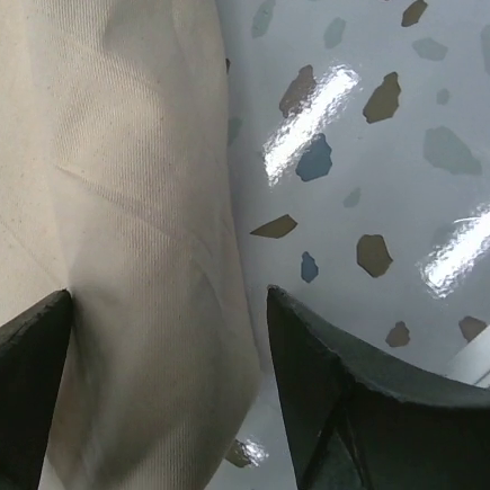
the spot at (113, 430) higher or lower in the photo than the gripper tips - Lower
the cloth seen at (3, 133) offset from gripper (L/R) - Left by 7.6 centimeters
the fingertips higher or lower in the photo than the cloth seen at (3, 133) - Lower
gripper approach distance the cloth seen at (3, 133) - 7.8 centimeters
